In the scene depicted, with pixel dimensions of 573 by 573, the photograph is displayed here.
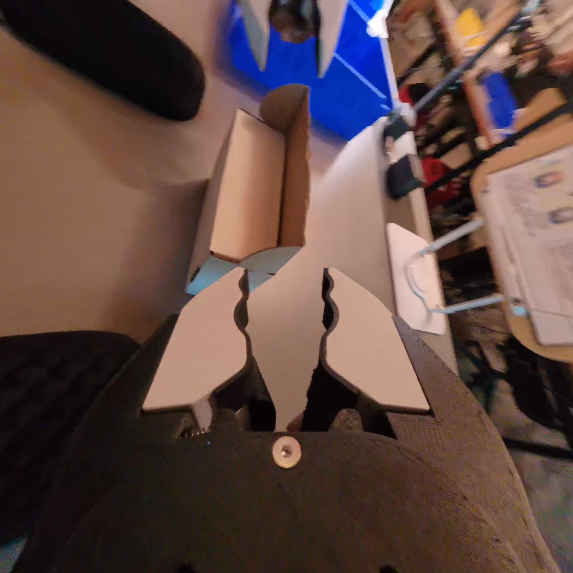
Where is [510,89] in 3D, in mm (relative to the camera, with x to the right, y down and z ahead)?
(2045, -1803, 2195)

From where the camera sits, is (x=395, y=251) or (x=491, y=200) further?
(x=395, y=251)

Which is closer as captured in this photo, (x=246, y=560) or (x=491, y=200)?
(x=246, y=560)

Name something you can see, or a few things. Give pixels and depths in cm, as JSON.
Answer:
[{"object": "blue bin", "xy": [334, 93], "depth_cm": 41.7}, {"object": "mailer box", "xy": [248, 192], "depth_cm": 19.8}]

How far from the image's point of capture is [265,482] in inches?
1.79

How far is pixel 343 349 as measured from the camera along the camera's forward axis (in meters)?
0.08

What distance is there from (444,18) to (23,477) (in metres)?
3.24

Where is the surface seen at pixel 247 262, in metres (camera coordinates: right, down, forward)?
(-0.027, -0.017, 0.167)

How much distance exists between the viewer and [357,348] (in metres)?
0.08

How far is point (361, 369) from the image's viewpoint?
0.238 feet

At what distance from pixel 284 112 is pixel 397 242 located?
1.247 feet

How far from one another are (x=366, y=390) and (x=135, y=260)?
0.24 metres

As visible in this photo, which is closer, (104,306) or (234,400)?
(234,400)

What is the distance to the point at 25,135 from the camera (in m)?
0.21

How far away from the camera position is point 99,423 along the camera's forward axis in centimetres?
5.8

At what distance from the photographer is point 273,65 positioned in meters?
0.38

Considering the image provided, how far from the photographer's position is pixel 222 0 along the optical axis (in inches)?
16.13

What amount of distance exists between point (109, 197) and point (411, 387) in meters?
0.29
